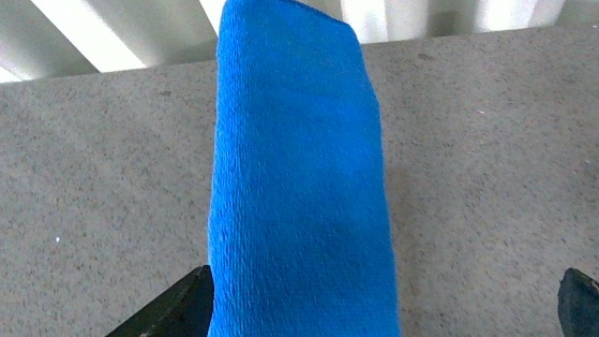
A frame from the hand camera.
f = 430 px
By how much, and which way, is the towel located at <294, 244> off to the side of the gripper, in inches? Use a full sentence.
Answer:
Seen from the wrist camera, the towel located at <294, 244> is offset from the fingertips by 1.2in to the left.
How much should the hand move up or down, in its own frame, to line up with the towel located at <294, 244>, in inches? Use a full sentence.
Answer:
The gripper's vertical error to the towel located at <294, 244>, expressed in its own frame, is 2.0in down.
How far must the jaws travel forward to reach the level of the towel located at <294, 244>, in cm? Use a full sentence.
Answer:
The approach-axis offset between the TCP and the towel located at <294, 244> is 8.4cm.
